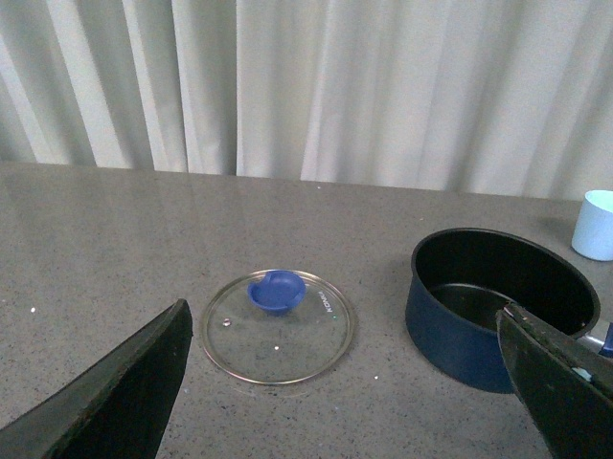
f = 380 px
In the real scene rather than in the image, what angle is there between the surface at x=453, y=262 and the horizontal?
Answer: about 90 degrees
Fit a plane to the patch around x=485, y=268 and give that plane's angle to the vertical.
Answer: about 2 degrees
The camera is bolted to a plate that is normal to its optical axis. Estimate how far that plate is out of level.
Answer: about 59 degrees
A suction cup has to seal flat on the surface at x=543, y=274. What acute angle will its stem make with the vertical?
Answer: about 88 degrees
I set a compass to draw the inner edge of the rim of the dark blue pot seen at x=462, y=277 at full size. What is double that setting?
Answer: about 15.4 centimeters
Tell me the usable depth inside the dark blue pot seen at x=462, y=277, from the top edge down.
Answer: about 8.1 centimeters
